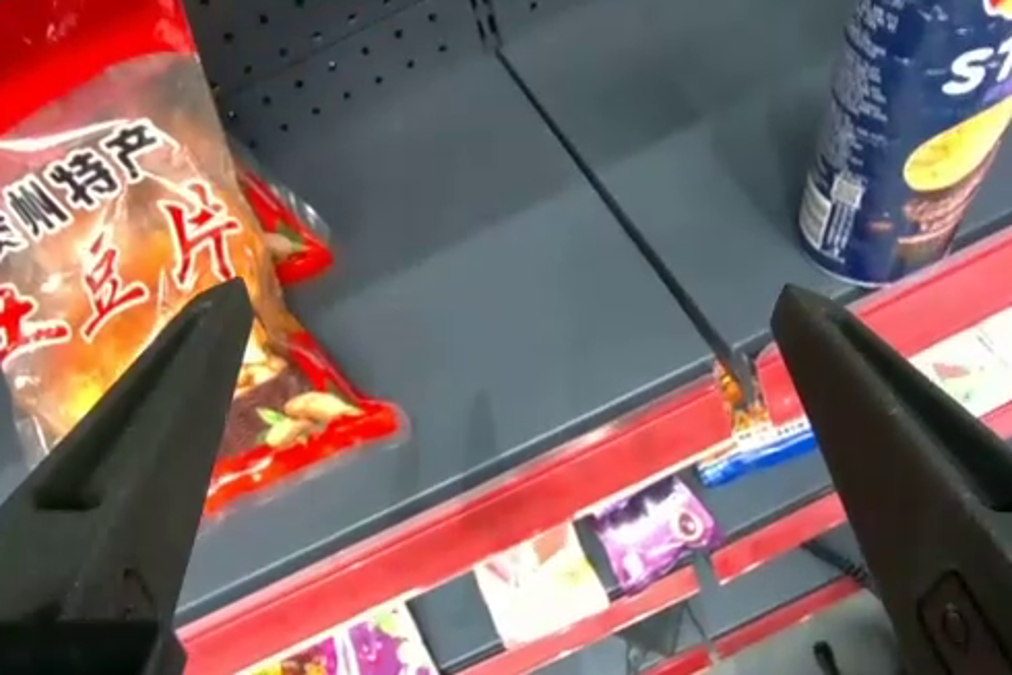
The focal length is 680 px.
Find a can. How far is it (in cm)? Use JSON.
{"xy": [959, 15], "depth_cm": 20.2}
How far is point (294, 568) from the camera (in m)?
0.32
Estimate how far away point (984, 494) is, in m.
0.08
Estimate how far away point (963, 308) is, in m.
0.33
